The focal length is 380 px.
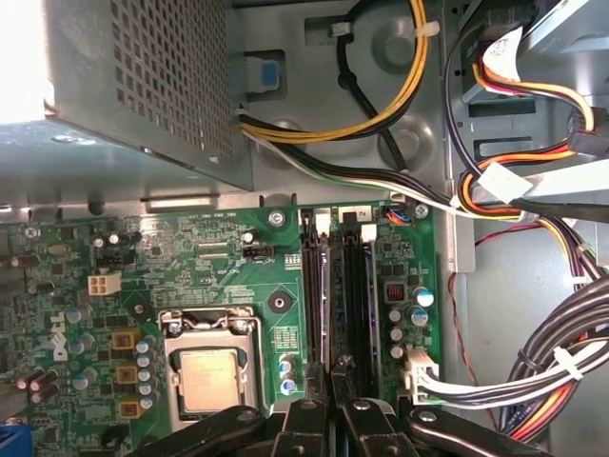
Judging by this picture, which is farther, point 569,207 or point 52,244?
point 52,244

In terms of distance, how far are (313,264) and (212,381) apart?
8.0 cm

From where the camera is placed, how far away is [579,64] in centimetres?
14.4

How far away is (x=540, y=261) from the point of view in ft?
0.662

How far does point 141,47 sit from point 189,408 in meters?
0.174

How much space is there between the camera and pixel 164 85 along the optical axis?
0.308ft

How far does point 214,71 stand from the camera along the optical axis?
0.466 feet

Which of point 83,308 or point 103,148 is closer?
point 103,148

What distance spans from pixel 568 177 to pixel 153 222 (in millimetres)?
179

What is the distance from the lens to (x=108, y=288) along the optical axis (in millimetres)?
189

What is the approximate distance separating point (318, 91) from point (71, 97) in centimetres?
15.9

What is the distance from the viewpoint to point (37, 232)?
200 mm

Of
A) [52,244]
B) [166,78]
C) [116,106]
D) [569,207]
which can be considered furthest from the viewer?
[52,244]

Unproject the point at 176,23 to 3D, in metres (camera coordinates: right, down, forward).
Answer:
(-0.036, -0.059, 0.105)

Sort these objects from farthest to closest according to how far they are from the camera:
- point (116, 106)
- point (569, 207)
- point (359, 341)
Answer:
point (359, 341)
point (569, 207)
point (116, 106)

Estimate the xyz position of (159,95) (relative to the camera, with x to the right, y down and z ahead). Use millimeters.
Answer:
(-35, -33, 91)

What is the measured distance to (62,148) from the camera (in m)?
0.072

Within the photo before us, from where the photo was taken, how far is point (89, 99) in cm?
6.2

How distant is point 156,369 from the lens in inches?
7.68

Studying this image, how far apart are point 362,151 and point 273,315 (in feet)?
0.318

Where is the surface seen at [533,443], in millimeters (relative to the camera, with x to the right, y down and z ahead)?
(86, 78, 139)

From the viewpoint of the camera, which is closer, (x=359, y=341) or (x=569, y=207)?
(x=569, y=207)

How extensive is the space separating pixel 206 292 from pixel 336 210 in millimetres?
79
